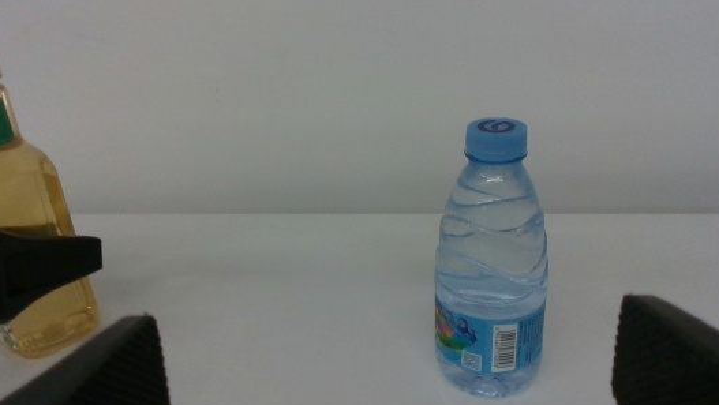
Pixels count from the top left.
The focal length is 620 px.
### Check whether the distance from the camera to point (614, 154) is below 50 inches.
yep

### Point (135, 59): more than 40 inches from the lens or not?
nope

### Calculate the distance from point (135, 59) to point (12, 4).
about 4.9 inches

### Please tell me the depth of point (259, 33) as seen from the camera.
about 23.7 inches

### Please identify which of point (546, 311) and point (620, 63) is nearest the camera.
point (546, 311)

